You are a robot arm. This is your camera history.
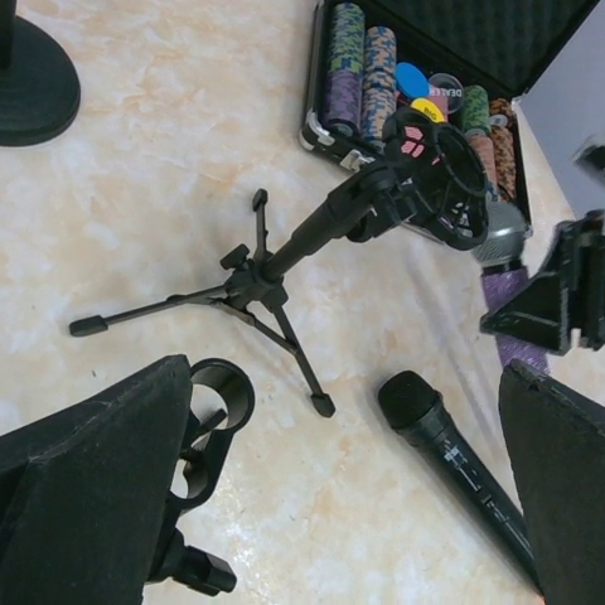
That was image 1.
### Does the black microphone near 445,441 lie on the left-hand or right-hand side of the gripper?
right

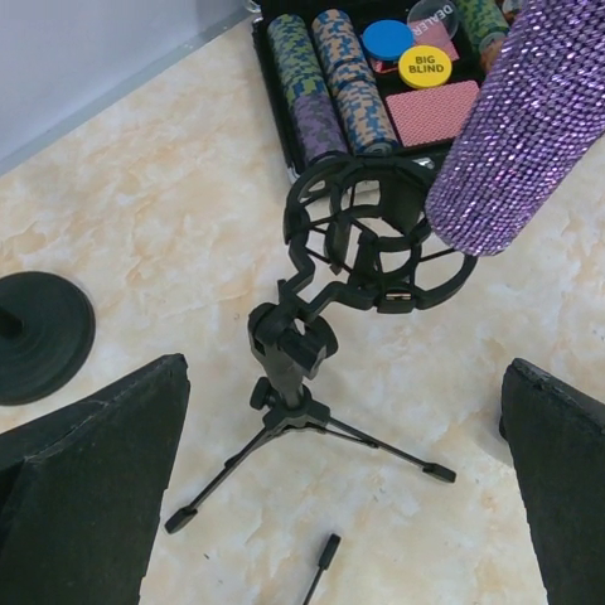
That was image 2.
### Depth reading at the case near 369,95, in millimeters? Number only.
475

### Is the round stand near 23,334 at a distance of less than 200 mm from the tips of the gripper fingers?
no

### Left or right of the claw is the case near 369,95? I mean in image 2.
right

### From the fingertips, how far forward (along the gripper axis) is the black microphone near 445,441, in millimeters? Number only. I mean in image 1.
118

